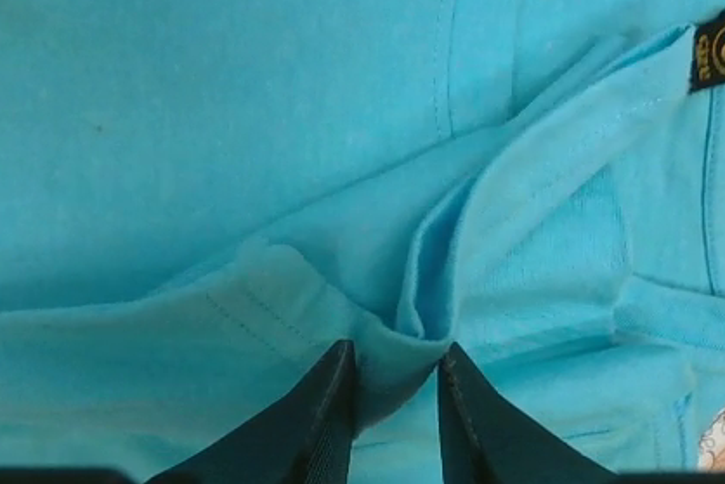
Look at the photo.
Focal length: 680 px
Operator: Lateral offset direction of the turquoise t-shirt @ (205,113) relative to the TCP: left or right?
Robot: Left!
Operator: Tell me the distance from the viewpoint to the turquoise t-shirt. [centimeters] No need to be exact.
Robot: Depth: 15cm.
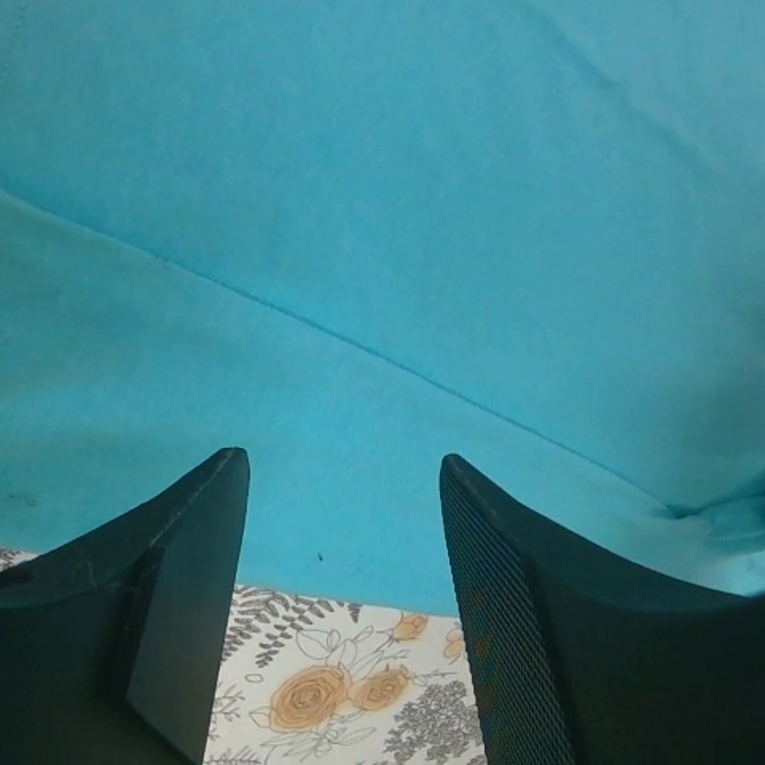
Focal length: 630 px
Operator: Tell me the distance from the viewpoint to the turquoise cloth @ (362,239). [centimeters] No need to be exact.
Robot: Depth: 20cm.
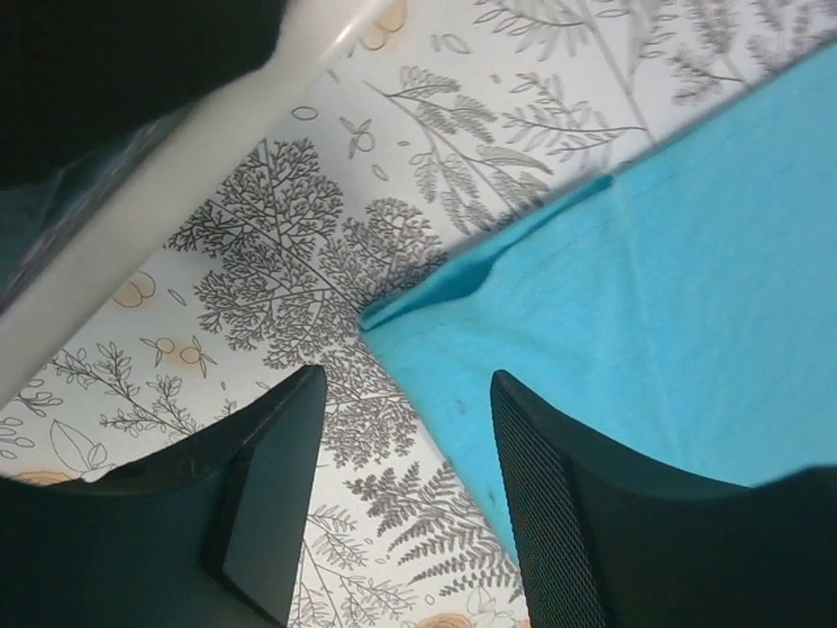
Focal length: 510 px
Operator: Tell me the distance from the viewpoint to the turquoise cloth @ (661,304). [centimeters] No need to be exact.
Robot: Depth: 21cm.
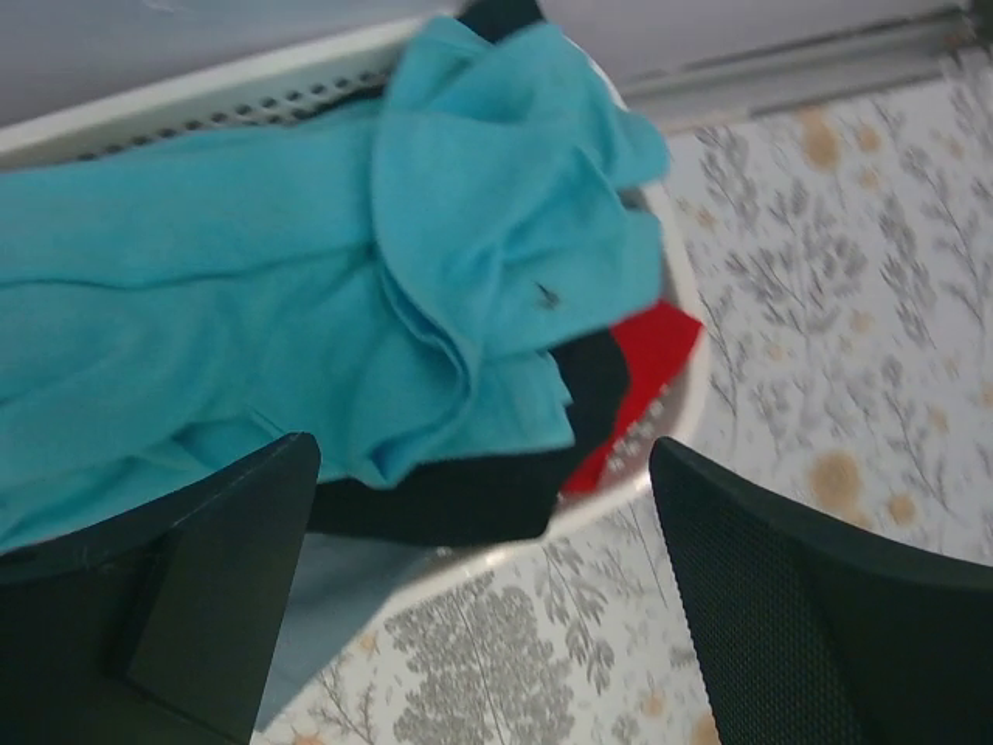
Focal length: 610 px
Operator: Tell me the distance from the viewpoint to the turquoise cloth @ (339,278). [centimeters] No need to be exact.
Robot: Depth: 23cm.
